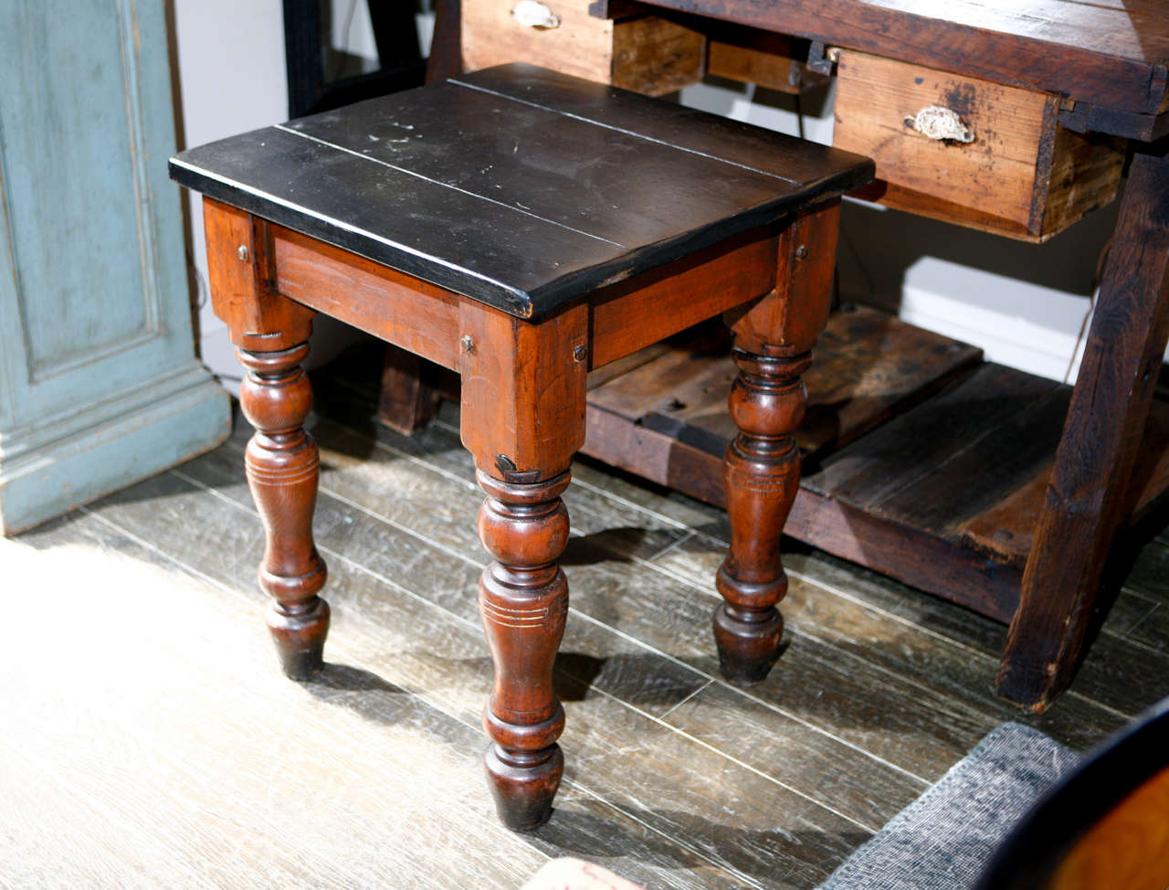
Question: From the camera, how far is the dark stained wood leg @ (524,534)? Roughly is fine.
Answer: 193cm

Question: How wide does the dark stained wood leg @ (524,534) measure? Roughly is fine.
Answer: 8cm

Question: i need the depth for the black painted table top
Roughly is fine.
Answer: 200cm

